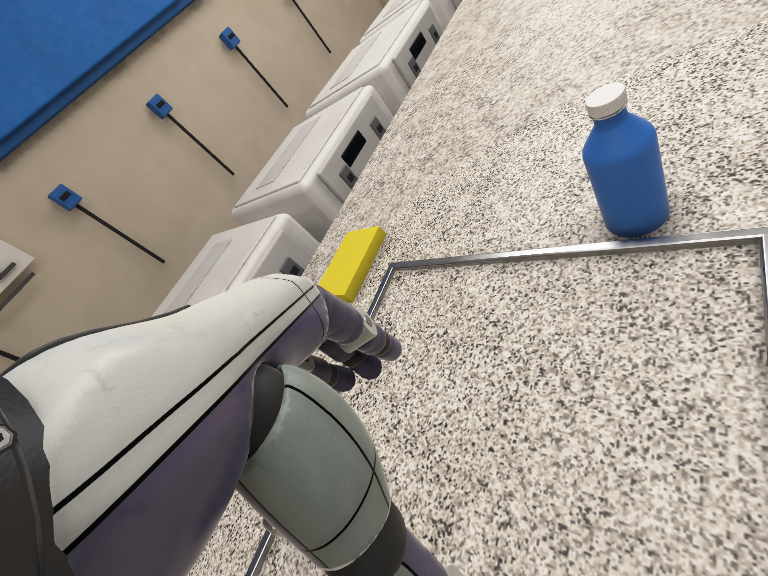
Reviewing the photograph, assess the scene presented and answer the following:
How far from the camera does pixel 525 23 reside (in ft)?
4.078

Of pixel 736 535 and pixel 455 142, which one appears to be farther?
pixel 455 142

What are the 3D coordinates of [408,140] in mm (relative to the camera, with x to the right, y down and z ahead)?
(85, -509, 1259)

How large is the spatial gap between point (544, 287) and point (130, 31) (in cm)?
302.8

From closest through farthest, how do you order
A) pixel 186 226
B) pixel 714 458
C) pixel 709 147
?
1. pixel 714 458
2. pixel 709 147
3. pixel 186 226

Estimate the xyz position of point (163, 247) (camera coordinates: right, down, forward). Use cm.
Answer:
(-153.5, -28.2, 253.8)

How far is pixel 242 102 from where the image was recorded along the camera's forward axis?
9.763ft

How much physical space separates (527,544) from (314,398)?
45.9cm

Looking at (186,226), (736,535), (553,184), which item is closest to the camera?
(736,535)

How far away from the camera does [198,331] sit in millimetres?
72

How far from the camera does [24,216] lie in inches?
80.41

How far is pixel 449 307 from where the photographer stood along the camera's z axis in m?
0.693

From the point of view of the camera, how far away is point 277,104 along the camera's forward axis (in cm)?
320.7

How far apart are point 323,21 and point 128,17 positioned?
187.6cm

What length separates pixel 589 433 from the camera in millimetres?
438

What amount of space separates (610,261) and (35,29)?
301.7 cm

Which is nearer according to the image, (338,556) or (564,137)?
(338,556)

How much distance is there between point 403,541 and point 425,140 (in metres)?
1.221

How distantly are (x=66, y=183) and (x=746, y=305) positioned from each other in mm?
2973

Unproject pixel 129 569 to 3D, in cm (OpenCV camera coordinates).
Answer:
(-3.3, 3.7, 4.8)

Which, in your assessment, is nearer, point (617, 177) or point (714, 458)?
point (714, 458)

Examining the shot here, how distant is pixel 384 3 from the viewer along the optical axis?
418.3 cm

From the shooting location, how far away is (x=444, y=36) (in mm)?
1706
